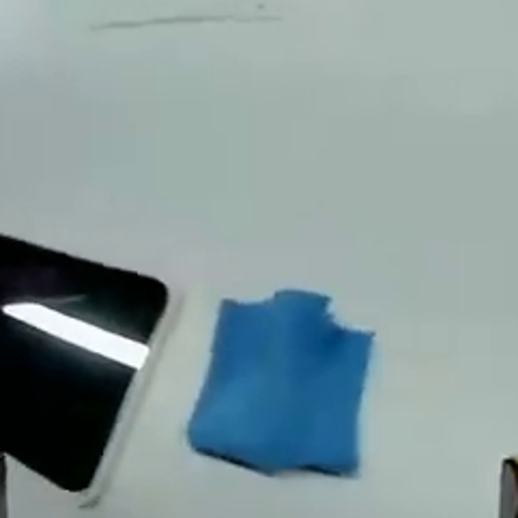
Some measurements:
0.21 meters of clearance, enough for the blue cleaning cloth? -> Yes
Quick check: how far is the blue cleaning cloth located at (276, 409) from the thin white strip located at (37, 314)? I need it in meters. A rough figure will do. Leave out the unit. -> 0.20
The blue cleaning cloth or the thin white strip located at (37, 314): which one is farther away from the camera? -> thin white strip
